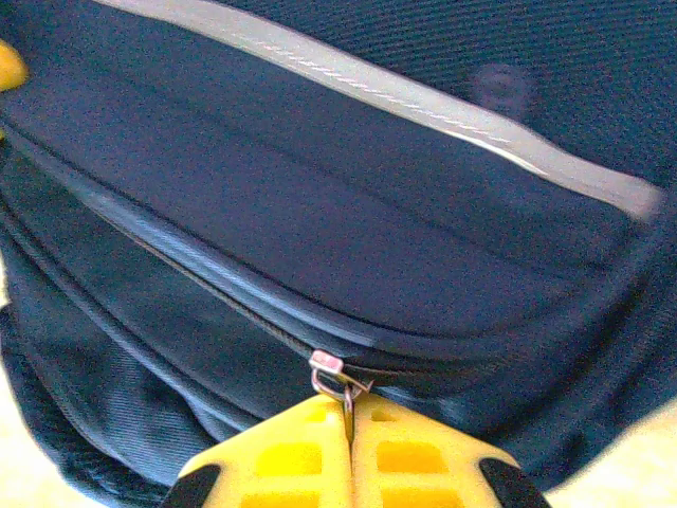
Checking: how far is pixel 428,441 from my camera right now? (in centimeters) Digits only. Answer: 7.0
What is the distance between the camera and pixel 267,341? (in centimeters) Digits only. Answer: 12.9
Which sits further from the lens, pixel 279,454 or pixel 60,141? Answer: pixel 60,141
What's the distance from my viewpoint to pixel 571,229? (in centimeters) Digits only. Answer: 10.5
Which is nearer to us in this shot, pixel 440,133 or pixel 83,356? Answer: pixel 440,133
Give me the direct distance from pixel 60,141 to pixel 279,454. (in centimeters) Digits only. Answer: 12.1
Checking: how far is pixel 440,133 from pixel 571,229? (in centimeters) Digits only. Answer: 4.3
